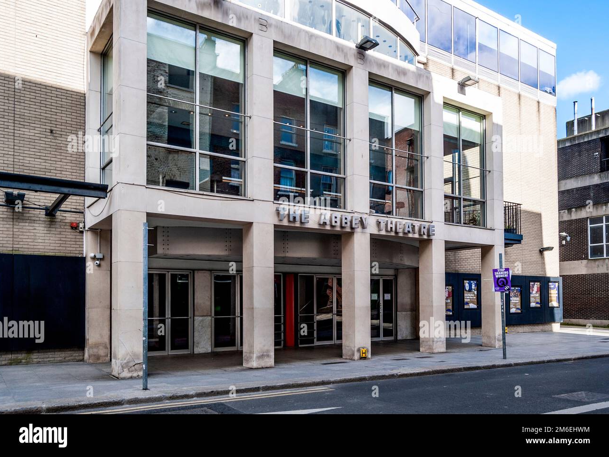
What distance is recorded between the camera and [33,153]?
14914mm

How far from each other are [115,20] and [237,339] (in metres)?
10.2

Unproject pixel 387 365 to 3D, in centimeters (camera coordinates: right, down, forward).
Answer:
(218, 359, 1467)

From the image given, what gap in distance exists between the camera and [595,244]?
35.1 metres

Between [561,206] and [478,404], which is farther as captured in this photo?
[561,206]

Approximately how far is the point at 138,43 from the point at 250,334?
24.9 ft

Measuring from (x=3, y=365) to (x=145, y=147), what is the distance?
21.9 feet

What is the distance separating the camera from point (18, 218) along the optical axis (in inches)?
577

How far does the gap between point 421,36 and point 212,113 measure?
42.7 ft

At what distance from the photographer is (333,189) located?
16.6 m

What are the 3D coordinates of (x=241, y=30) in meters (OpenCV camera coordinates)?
(-1.65, -5.22, 14.73)

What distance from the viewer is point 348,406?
30.7ft

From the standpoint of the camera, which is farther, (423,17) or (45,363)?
(423,17)

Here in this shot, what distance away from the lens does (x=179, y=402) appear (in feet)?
32.4

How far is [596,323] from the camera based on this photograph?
34.0 meters

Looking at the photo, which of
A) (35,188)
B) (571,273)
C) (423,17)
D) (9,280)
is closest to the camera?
(35,188)

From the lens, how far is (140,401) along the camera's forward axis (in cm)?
980

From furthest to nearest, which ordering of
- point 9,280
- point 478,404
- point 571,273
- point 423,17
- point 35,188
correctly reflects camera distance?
1. point 571,273
2. point 423,17
3. point 9,280
4. point 35,188
5. point 478,404

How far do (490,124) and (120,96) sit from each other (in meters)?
13.9

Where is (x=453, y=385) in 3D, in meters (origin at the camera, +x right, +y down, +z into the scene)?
(3.12, 3.30, 11.71)

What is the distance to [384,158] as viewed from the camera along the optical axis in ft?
59.0
